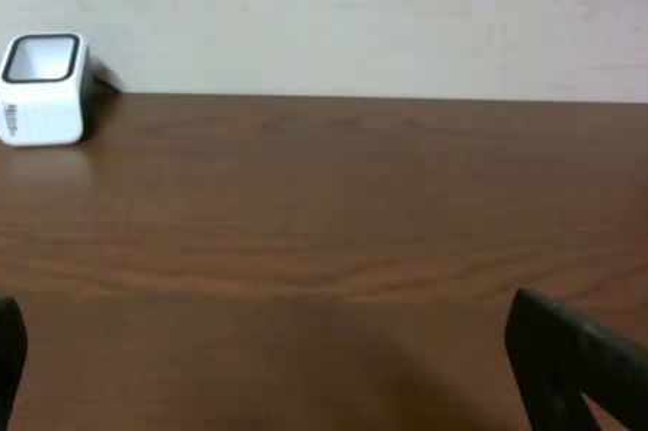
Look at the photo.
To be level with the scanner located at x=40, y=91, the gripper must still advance 38cm.
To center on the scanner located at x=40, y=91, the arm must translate left.
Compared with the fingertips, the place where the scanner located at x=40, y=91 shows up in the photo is higher.
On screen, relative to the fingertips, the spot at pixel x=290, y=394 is lower.
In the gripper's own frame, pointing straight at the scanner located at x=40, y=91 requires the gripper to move down.
